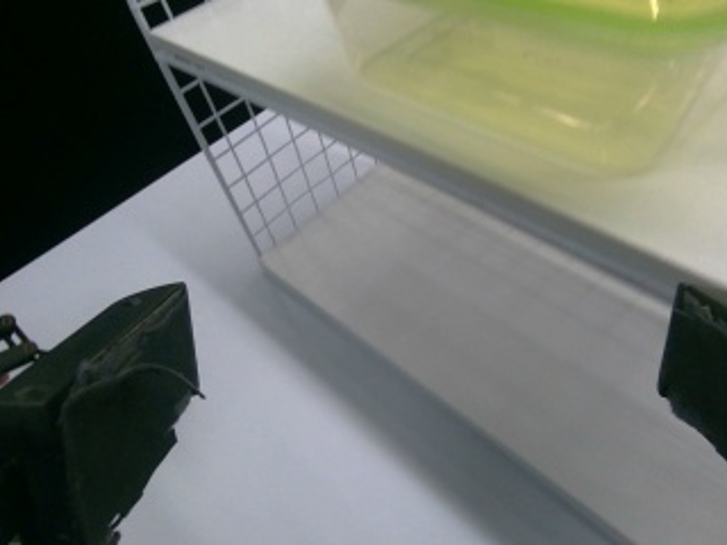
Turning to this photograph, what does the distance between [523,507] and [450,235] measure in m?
0.201

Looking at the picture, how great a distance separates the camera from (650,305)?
1.037ft

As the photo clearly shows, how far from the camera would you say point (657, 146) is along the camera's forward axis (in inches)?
5.59

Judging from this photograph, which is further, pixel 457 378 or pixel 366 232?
pixel 366 232

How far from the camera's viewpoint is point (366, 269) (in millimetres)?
383

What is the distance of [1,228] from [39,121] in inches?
7.19

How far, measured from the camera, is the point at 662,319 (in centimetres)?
30.9

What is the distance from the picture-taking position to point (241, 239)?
1.477 feet

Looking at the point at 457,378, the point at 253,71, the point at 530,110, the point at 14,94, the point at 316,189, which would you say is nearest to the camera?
the point at 530,110

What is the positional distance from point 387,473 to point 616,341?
165 millimetres

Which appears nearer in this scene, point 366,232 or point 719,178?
point 719,178

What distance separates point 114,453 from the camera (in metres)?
0.068

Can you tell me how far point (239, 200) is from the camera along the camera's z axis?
48.5 cm

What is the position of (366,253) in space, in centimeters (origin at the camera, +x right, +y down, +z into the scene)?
(0.3, -1.5, 39.3)

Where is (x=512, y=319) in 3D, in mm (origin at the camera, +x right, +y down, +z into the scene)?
(101, 31, 330)

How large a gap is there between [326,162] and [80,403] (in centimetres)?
44.4

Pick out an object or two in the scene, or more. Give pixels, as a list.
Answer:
- green container (562,78)

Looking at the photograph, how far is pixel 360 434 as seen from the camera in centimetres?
31.4
